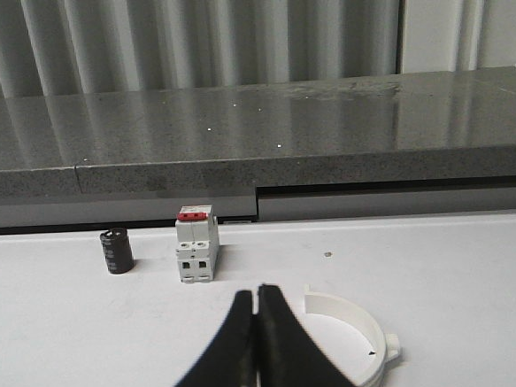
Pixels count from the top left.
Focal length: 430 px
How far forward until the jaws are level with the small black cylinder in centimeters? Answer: Around 34.0cm forward.
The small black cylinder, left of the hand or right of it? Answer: Going by the photo, left.
